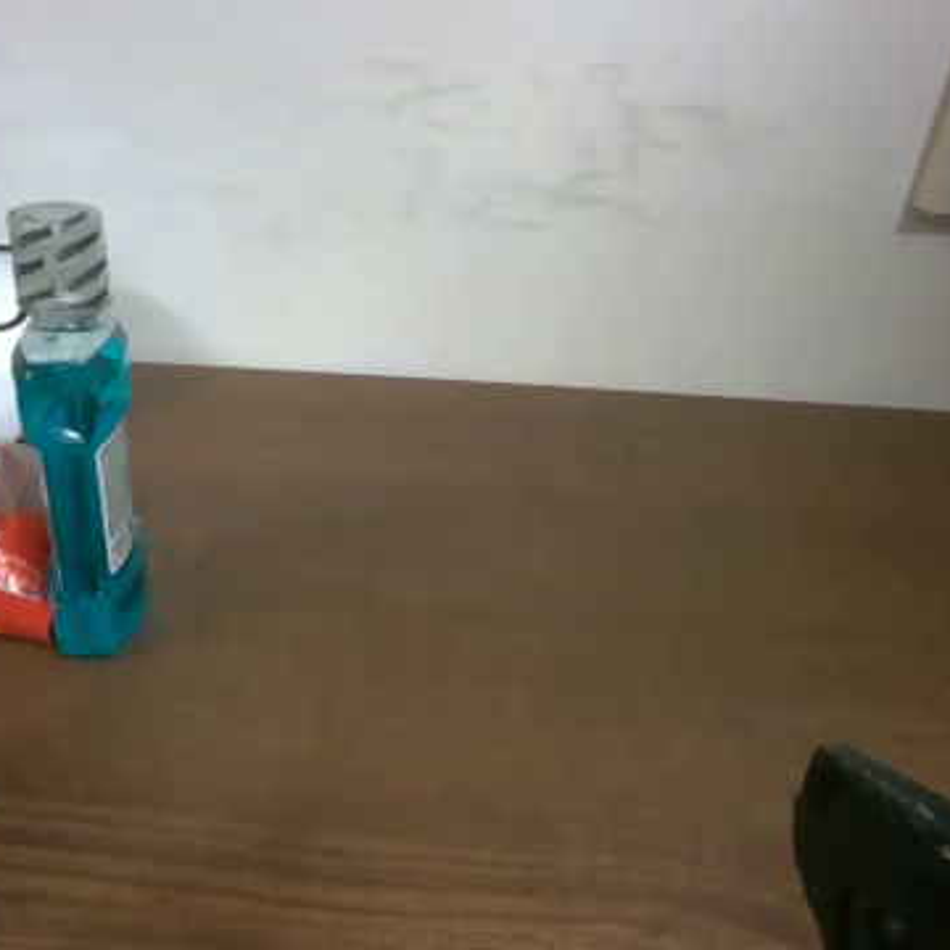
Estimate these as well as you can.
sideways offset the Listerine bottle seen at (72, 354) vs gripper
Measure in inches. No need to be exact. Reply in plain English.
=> Probably 4 in to the left.
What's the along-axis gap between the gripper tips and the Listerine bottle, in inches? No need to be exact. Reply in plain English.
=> 8 in from the fingertips.
